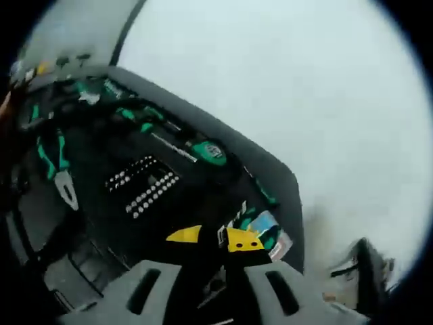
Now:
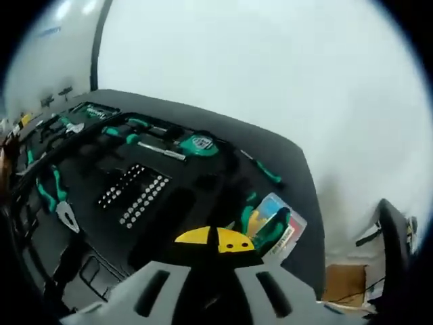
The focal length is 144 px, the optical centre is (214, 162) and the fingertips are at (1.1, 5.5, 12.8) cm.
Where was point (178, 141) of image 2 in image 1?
[191, 143]
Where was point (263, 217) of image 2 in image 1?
[256, 230]
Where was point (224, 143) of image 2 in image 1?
[232, 156]
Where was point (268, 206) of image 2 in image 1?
[262, 222]
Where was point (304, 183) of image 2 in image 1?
[294, 208]
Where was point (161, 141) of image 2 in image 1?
[173, 138]
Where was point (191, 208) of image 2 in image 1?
[197, 210]
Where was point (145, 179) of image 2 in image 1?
[155, 171]
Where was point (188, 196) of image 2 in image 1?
[195, 198]
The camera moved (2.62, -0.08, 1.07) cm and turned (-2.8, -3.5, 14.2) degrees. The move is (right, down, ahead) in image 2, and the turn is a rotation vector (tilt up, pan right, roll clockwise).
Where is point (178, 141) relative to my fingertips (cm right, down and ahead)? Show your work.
Same point in image 1: (191, 143)
Lens distortion: small
Without the rotation = (191, 143) rotated by (2.8, 3.5, -14.2) degrees = (195, 141)
Parallax in x = 195 - 178 = 17 px
Pixels from centre = 195 - 214 = -19 px
Depth = (focal length * move right - pixels from centre * move ahead) / parallax = (144 * 2.62 - (-19) * 1.07) / 17 = (377.28 - (-20.33)) / 17 = 397.61 / 17 = 23.4 cm
Right of the camera: about -6.0 cm
Down from the camera: about -3.6 cm
From the fingertips = (right, down, depth) - fingertips = (-6.0, -3.6, 23.4) - (1.1, 5.5, 12.8) = (-7.1, -9.1, 10.6) cm
Between the fingers? no
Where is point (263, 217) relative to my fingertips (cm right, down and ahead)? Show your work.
Same point in image 1: (256, 230)
Lens distortion: too large to triangulate
Depth: about 15.7 cm
Right of the camera: about 5.9 cm
Down from the camera: about 6.6 cm
From the fingertips = (right, down, depth) - fingertips = (5.9, 6.6, 15.7) - (1.1, 5.5, 12.8) = (4.8, 1.1, 2.9) cm
Between the fingers? no
